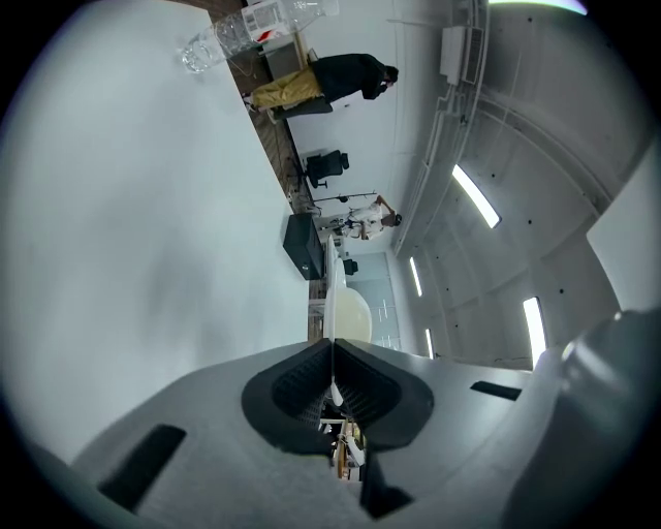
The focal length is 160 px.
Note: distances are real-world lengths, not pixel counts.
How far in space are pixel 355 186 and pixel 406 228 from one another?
1692mm

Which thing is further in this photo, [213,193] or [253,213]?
[253,213]

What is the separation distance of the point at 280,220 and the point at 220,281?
0.899 feet

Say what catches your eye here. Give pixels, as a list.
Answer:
- food [352,316]

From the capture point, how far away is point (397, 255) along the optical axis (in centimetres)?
480.2

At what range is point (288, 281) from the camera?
1.516 ft

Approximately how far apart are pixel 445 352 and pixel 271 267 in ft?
15.67

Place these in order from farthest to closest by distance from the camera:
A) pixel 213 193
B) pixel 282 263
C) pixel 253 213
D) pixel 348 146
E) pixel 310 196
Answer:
pixel 310 196
pixel 348 146
pixel 282 263
pixel 253 213
pixel 213 193

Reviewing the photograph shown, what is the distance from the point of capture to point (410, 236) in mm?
4034

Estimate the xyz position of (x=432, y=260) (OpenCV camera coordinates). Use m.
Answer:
(2.786, -0.049, 3.843)

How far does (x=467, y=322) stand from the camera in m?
2.66

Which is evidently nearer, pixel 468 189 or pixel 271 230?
pixel 271 230

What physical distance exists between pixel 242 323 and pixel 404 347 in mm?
4748

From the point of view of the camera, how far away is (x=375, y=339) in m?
4.08

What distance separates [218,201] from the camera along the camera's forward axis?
8.12 inches

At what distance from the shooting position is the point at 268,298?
338 millimetres

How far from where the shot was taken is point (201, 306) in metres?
0.17

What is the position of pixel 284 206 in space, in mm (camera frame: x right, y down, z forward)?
(-145, -179, 469)
